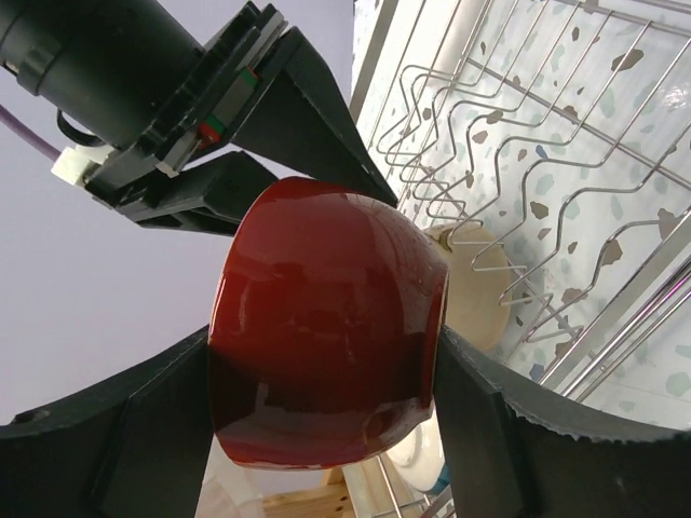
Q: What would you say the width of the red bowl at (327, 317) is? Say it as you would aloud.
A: Three inches.
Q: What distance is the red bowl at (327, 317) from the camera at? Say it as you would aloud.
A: Five inches.
